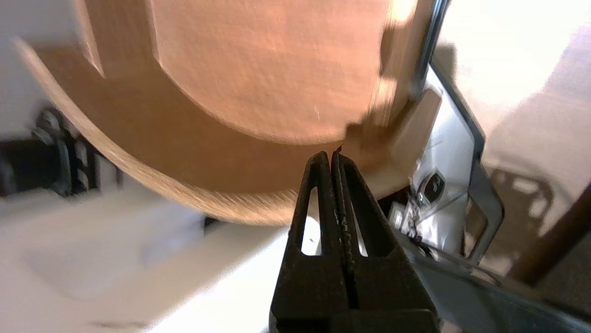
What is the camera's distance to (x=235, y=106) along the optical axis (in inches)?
11.83

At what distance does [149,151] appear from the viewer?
0.251 m

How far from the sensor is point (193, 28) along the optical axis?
28.8cm

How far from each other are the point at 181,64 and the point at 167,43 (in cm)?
2.6

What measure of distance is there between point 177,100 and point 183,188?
129 millimetres

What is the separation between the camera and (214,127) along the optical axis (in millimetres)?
306

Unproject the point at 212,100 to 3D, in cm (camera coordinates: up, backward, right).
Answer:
(7.0, -31.2, -8.8)

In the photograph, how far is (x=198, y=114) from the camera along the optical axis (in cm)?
31.5

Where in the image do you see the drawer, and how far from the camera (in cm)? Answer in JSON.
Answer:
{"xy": [184, 185], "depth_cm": 23.1}

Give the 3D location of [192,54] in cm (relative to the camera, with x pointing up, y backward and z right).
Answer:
(11.5, -30.2, -10.6)

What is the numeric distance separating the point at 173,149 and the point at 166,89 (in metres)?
0.092

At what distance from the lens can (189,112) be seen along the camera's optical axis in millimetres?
312

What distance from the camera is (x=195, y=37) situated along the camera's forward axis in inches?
11.50

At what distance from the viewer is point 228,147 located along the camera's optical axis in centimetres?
28.1

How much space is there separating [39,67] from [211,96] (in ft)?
0.463
